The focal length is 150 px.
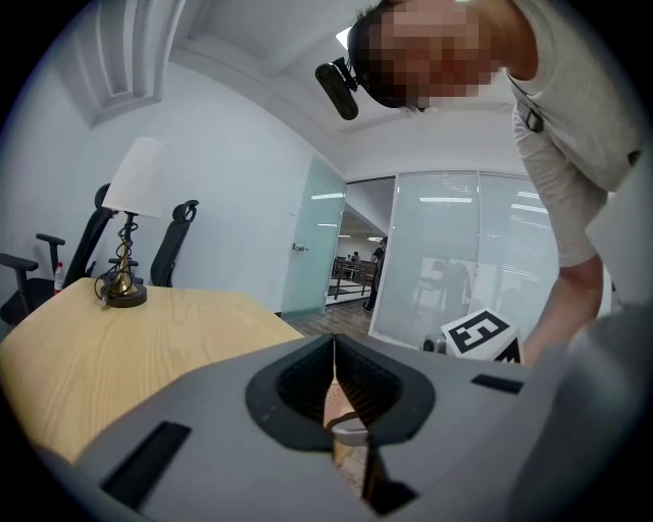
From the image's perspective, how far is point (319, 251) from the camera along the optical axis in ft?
7.315

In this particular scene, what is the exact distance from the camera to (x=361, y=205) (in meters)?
3.307

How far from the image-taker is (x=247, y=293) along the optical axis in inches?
60.02

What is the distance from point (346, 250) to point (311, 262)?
2.105 meters

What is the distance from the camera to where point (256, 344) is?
0.271 metres

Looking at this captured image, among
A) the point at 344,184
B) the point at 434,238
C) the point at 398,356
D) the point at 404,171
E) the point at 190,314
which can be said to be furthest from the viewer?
the point at 344,184

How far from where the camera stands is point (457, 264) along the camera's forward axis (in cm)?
143.4

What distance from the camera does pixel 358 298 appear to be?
3.851 meters

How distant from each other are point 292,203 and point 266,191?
1.168 feet

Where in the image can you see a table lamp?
(131, 213)

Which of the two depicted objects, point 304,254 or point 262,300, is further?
point 304,254

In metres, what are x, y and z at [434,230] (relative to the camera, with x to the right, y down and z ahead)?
(1.271, -0.357, 1.616)

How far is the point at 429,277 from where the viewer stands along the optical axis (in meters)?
1.616

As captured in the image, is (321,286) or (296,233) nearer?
(296,233)

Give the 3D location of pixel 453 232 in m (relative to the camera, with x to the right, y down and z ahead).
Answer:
(1.450, -0.321, 1.478)

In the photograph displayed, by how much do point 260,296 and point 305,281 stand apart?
65.4 centimetres

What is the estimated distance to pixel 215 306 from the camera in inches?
14.57

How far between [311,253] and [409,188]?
1.615 metres
